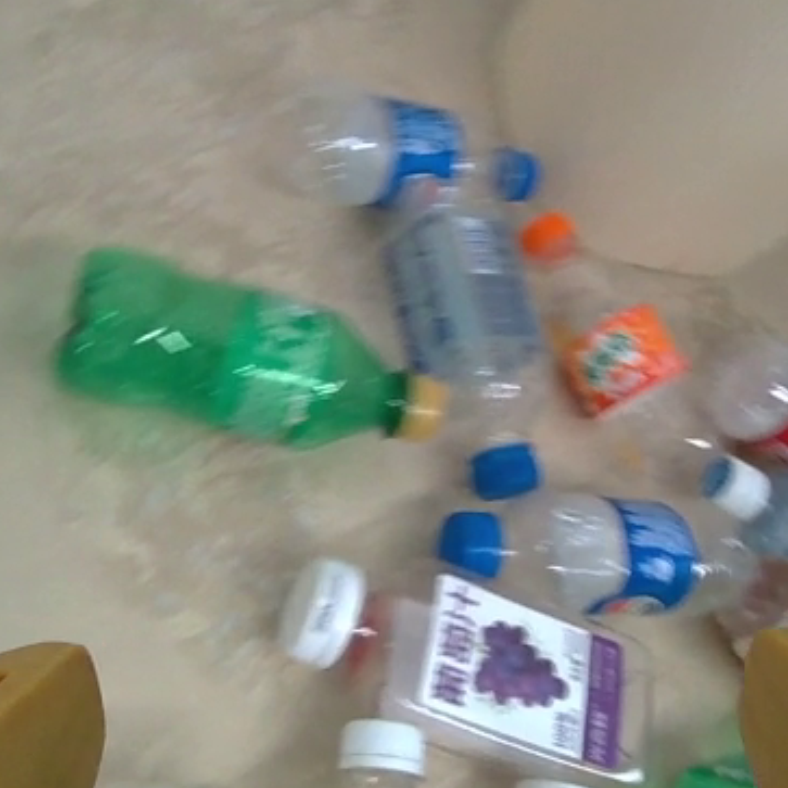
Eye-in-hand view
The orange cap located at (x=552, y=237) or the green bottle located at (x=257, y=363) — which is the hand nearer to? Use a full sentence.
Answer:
The hand is nearer to either the orange cap located at (x=552, y=237) or the green bottle located at (x=257, y=363), and that one is the green bottle.
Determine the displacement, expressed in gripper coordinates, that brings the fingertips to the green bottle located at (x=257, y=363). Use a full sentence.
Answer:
The TCP reaches the green bottle located at (x=257, y=363) after a tool-frame translation of 2.3 inches left, 2.8 inches down and 8.8 inches forward.
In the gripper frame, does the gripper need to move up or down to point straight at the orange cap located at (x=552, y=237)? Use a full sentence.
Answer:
For pointing at the orange cap located at (x=552, y=237), the required vertical shift in gripper coordinates is down.
